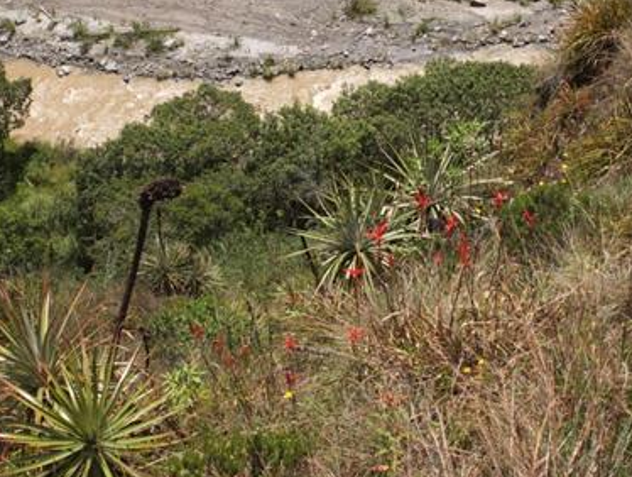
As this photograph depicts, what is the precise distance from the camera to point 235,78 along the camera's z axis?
24935mm

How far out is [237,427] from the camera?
248 inches

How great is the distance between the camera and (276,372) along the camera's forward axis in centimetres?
669

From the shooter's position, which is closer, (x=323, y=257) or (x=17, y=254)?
(x=323, y=257)

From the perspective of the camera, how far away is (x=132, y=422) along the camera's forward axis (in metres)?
6.60

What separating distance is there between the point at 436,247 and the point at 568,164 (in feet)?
10.0

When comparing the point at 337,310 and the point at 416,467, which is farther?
the point at 337,310

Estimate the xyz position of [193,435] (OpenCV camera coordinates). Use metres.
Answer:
(-0.92, 1.47, 6.44)

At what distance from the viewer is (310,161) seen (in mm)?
17359

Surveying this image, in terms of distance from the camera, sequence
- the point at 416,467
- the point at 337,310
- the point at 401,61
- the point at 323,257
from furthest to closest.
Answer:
the point at 401,61, the point at 323,257, the point at 337,310, the point at 416,467

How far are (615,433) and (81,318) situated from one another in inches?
198

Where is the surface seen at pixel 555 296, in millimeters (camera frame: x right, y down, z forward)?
(1720, 416, 6164)

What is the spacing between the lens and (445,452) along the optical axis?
4.90 metres

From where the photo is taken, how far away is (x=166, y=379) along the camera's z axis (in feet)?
23.0

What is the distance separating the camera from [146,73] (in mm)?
25628

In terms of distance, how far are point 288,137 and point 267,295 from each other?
919cm

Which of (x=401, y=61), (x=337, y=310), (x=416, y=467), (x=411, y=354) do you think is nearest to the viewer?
(x=416, y=467)

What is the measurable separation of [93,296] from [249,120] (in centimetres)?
1037

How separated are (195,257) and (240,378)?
662 centimetres

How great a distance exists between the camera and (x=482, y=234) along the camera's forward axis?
839 cm

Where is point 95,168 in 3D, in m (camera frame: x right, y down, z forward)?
(-4.88, -1.55, 18.68)

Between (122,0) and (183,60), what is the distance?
6.36m

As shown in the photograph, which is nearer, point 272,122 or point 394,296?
point 394,296
